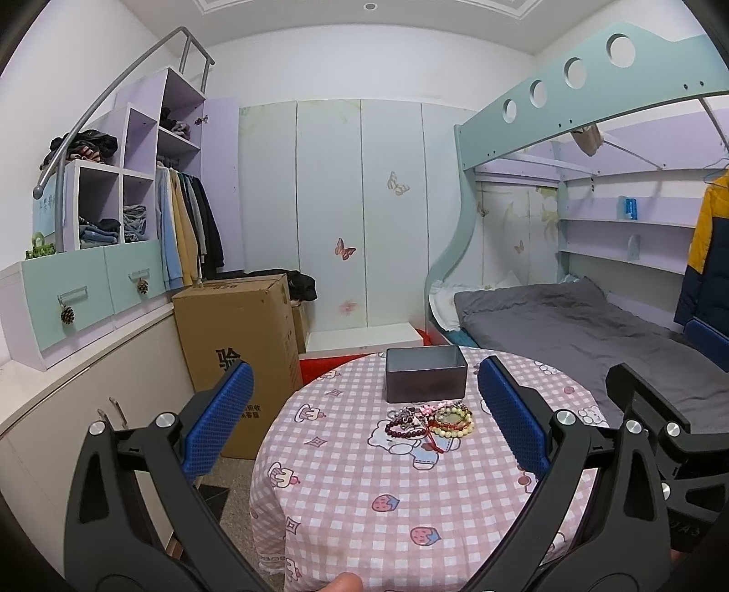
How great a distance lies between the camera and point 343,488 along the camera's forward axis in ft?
0.901

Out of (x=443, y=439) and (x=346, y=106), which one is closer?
(x=443, y=439)

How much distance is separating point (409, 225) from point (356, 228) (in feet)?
1.061

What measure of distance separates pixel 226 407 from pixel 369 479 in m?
0.293

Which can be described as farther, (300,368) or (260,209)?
(260,209)

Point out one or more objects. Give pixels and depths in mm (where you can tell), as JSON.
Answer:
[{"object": "open grey tin", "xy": [426, 374], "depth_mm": 445}, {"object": "tall box", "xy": [237, 360]}, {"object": "jewelry", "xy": [431, 421], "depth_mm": 390}, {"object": "round table", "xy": [365, 501], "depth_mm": 253}]

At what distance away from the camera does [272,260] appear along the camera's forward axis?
1.618 meters

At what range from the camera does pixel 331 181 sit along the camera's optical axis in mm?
1582

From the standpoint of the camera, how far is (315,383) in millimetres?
538

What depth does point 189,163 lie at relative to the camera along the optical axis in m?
1.355

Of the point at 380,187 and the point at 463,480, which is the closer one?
the point at 463,480

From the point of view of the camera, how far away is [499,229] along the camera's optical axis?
173.3 cm

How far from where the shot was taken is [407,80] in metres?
1.531

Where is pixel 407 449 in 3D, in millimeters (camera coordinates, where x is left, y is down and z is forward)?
(-57, 236, 341)

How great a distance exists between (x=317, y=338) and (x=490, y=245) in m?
1.257

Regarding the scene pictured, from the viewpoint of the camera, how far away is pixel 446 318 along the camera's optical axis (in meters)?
1.531

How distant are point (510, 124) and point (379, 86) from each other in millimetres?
942

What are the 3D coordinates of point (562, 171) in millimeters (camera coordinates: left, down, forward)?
(-1493, -838, 1660)
